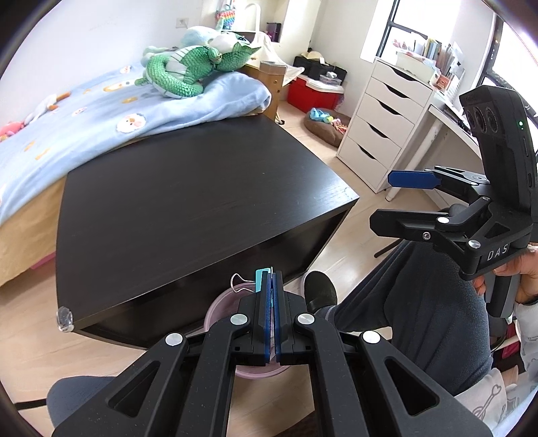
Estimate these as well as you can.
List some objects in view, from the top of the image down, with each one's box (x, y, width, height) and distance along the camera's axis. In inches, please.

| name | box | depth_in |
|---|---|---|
| green dragon plush toy | [135, 46, 87, 53] | 17.3 |
| white drawer cabinet | [337, 58, 98, 135] | 30.7 |
| red storage box | [287, 77, 55, 36] | 57.7 |
| brown pet bed | [303, 108, 48, 39] | 49.4 |
| black slipper | [301, 271, 36, 43] | 24.0 |
| pink plastic bucket | [204, 283, 85, 96] | 17.7 |

